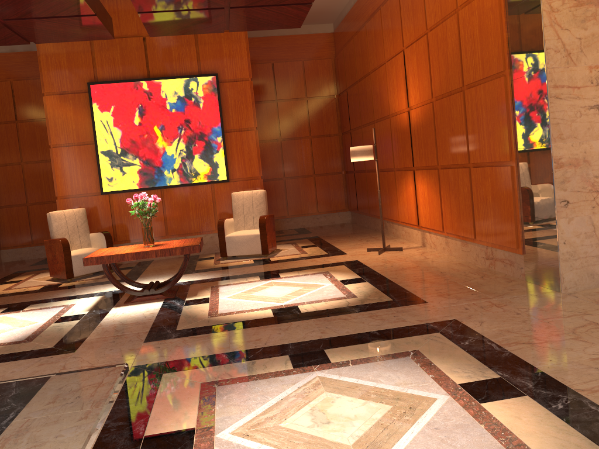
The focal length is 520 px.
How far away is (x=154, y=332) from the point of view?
4199 millimetres

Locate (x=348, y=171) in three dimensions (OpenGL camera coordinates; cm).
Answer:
(100, 67, -1063)

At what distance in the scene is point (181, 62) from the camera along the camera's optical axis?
822 centimetres

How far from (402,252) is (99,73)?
5334 mm

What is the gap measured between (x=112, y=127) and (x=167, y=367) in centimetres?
558

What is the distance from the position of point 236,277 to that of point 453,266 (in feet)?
8.17

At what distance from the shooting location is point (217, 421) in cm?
255

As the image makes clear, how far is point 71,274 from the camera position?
23.2ft

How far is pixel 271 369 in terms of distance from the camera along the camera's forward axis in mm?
3168

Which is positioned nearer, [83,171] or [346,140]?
[83,171]

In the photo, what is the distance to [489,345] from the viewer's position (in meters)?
3.20

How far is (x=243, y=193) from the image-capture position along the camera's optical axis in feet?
26.2

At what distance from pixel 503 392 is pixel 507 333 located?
0.90 meters

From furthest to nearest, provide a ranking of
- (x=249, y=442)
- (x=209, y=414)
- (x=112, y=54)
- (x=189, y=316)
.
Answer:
(x=112, y=54), (x=189, y=316), (x=209, y=414), (x=249, y=442)

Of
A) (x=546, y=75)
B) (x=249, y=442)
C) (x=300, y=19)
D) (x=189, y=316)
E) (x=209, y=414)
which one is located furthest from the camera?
(x=300, y=19)

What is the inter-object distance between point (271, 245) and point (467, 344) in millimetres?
4627

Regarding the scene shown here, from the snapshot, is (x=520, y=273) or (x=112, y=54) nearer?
(x=520, y=273)

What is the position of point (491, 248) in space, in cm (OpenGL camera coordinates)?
(194, -45, -523)

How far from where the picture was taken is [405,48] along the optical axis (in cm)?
689

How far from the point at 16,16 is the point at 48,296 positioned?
3.28 metres

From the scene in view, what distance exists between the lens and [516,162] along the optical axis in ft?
15.1

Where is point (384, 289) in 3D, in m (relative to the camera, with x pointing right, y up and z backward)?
(0.80, -0.81, -4.88)

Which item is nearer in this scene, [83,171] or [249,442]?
[249,442]
